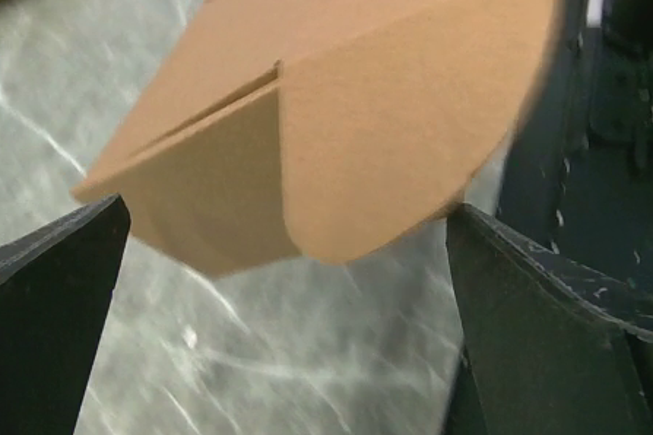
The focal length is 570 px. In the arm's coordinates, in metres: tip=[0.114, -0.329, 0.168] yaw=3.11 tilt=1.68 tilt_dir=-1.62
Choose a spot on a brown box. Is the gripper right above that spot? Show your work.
Brown box: pixel (335, 92)
Going straight down, the gripper lands at: (283, 214)
Gap right in the picture ≈ 0.020 m
Gap up in the picture ≈ -0.009 m, ignoring height (the point only appears above the landing spot because of the viewpoint)
Picture right, in the arm's axes = (cos(yaw), sin(yaw)) = (cos(3.11), sin(3.11)) = (-1.000, 0.032)
Picture up, in the arm's axes = (-sin(yaw), cos(yaw)) = (-0.032, -1.000)
Move = gap right × picture right + gap up × picture up = 0.020 × (-1.000, 0.032) + (-0.009) × (-0.032, -1.000) = (-0.020, 0.010) m
New position = tip + move = (0.114, -0.329) + (-0.020, 0.010) = (0.094, -0.319) m
Distance to move = √((-0.020)² + 0.010²) = 0.022 m
Lined up (within 0.02 m)? 0.022 ≥ 0.02, so no
